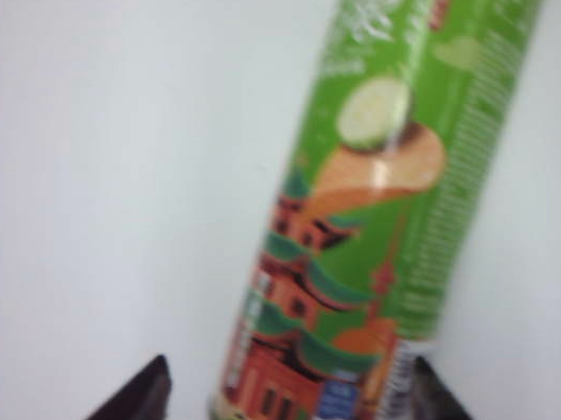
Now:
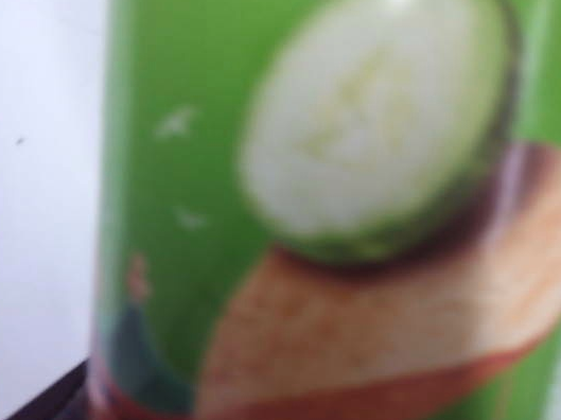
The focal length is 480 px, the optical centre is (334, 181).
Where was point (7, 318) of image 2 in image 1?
[233, 263]
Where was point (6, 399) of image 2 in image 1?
[220, 314]
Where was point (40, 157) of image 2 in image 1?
[269, 177]
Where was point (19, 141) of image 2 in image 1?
[260, 168]
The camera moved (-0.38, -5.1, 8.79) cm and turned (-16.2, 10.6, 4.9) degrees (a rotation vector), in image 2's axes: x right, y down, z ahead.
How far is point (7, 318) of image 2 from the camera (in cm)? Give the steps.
Match in image 1: (233, 263)
Lens distortion: small
With the camera's turn undone = (233, 263) rotated by (16.2, -10.6, -4.9) degrees = (139, 140)
Parallax in y = 140 − 318 = -178 px
Pixels from centre = 140 − 181 = -41 px
Depth = (focal length × move down − pixels from centre × move ahead) / parallax = (480 × (-5.1) − (-41) × 8.79) / (-178) = (-2448 − (-360.39)) / (-178) = -2087.61 / (-178) = 11.7 cm
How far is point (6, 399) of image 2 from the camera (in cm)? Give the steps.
Match in image 1: (220, 314)
Lens distortion: small
With the camera's turn undone = (220, 314) rotated by (16.2, -10.6, -4.9) degrees = (134, 192)
Parallax in y = 192 − 399 = -207 px
Pixels from centre = 192 − 181 = 11 px
Depth = (focal length × move down − pixels from centre × move ahead) / parallax = (480 × (-5.1) − 11 × 8.79) / (-207) = (-2448 − 96.69) / (-207) = -2544.69 / (-207) = 12.3 cm
